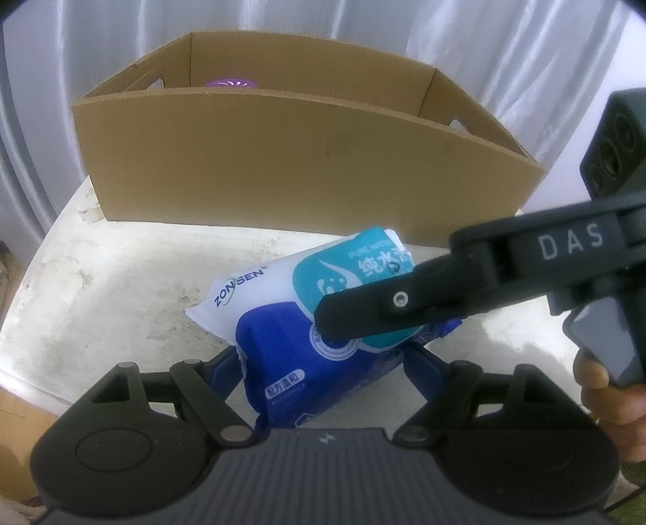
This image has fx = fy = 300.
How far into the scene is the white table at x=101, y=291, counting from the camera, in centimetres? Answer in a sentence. The white table at x=101, y=291 lies at roughly 20.0 centimetres from the camera.
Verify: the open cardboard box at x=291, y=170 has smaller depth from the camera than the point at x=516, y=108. Yes
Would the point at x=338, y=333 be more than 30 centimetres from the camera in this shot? No
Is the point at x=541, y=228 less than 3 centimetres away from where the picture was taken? No
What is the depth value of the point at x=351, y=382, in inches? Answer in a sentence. The point at x=351, y=382 is at a depth of 5.2 inches.
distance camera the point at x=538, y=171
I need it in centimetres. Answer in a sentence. Seen from the camera, the point at x=538, y=171 lies at a depth of 21.4 centimetres.
